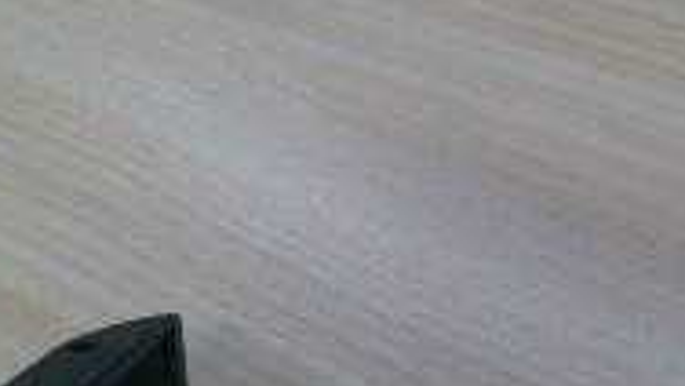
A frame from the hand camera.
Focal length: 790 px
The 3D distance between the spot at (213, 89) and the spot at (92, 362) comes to 2.7 inches.
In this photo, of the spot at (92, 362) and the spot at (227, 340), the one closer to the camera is the spot at (92, 362).
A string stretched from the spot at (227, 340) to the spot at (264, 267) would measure 0.5 inches.
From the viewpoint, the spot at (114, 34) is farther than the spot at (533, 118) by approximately 0.9 inches.
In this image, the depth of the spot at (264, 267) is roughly 4.5 inches.
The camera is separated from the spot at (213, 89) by 5.3 inches.
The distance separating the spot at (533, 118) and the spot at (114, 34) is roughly 2.8 inches.
